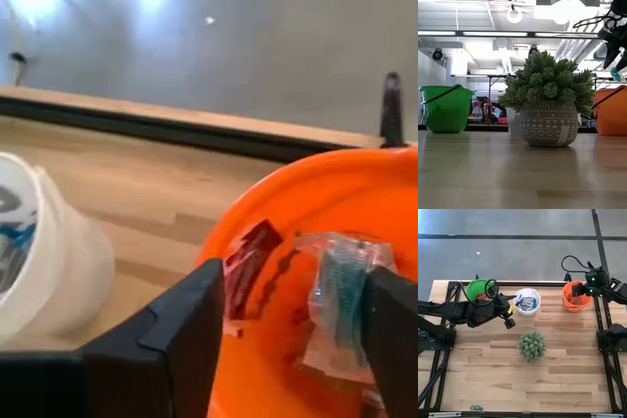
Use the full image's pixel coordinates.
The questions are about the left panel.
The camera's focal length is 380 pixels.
If the jaws kept going straight ahead, would they pass within 4 cm of the red candy at pixel column 250, row 271? (Y/N)
N
What's the horizontal offset of the light blue-and-white candy at pixel column 341, row 297 from the tool tip in this view?
1.5 cm right
Going 6 cm along the direction the fingers point: short of the red candy at pixel column 250, row 271 still? (Y/N)
Y
For the light blue-and-white candy at pixel column 341, row 297, give the up-or-down offset from the gripper's boresight in the wrist image.
0.8 cm down
